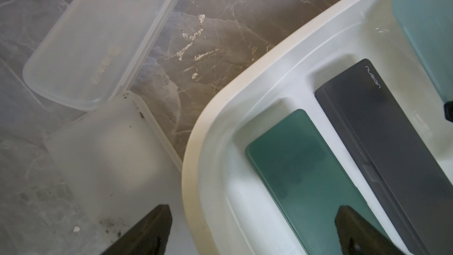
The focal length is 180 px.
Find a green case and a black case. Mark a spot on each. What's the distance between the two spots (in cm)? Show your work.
Green case: pixel (305, 178), depth ≈ 16.3 cm
Black case: pixel (427, 211), depth ≈ 17.6 cm
Difference in the image plane ≈ 13.2 cm
Depth difference = 17.6 - 16.3 = 1.3 cm
Distance = sqrt(difference in the image plane^2 + depth difference^2) = sqrt(13.2^2 + 1.3^2) = 13.3 cm
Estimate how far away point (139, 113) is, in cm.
15.0
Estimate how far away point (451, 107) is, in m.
0.15
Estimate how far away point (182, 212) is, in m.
0.14
